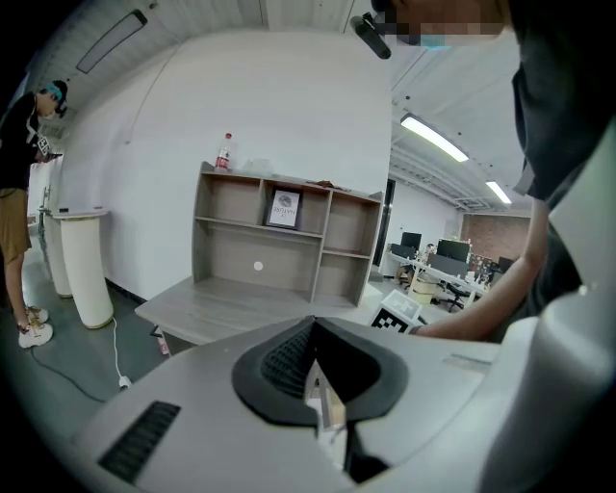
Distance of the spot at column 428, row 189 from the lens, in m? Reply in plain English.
From where the picture was taken, the spot at column 428, row 189 is about 3.073 meters away.

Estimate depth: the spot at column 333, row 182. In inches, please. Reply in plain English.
Measured from the camera, the spot at column 333, row 182 is 29.2 inches away.

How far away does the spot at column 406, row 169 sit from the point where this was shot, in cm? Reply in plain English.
From the lens, the spot at column 406, row 169 is about 291.6 centimeters away.

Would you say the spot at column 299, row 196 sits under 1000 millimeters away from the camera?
Yes.

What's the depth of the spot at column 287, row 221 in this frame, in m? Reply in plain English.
The camera sees the spot at column 287, row 221 at a depth of 0.703 meters.

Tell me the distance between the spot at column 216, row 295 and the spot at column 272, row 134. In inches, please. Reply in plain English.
Going straight from the spot at column 216, row 295 to the spot at column 272, row 134 covers 34.5 inches.

